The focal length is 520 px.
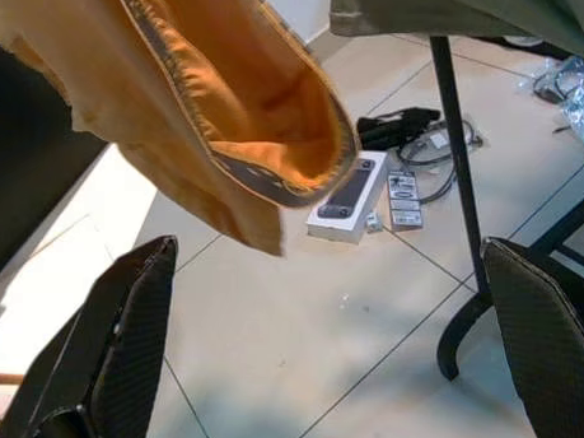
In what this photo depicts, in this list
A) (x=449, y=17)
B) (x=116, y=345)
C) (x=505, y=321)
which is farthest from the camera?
(x=449, y=17)

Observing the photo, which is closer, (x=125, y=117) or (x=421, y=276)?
(x=125, y=117)

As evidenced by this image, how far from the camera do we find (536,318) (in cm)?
9.3

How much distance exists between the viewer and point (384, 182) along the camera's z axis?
116.2 centimetres

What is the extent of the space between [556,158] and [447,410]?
1.784 ft

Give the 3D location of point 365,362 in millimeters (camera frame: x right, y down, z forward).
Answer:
(130, 251, 931)

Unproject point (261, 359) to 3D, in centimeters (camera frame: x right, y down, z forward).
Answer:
(-6.1, 27.1, 102.0)

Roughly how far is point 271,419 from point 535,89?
0.900 metres

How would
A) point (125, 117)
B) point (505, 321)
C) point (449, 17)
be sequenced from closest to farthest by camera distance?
point (505, 321) < point (125, 117) < point (449, 17)

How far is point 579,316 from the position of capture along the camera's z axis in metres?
0.083

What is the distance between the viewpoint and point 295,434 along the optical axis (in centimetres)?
90.1

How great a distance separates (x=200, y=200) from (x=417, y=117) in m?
0.993

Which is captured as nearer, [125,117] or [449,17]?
[125,117]

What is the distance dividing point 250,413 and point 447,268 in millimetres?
452

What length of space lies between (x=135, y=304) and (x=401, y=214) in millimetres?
1030

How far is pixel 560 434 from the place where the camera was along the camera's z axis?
84 mm

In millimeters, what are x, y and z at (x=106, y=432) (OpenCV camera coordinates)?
(-25, 29, 72)

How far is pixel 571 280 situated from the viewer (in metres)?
0.091

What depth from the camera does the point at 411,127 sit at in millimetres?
1201

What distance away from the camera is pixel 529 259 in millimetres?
101

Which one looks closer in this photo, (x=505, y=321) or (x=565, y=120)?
(x=505, y=321)

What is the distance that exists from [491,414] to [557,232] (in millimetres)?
296

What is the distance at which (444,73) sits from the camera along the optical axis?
523mm
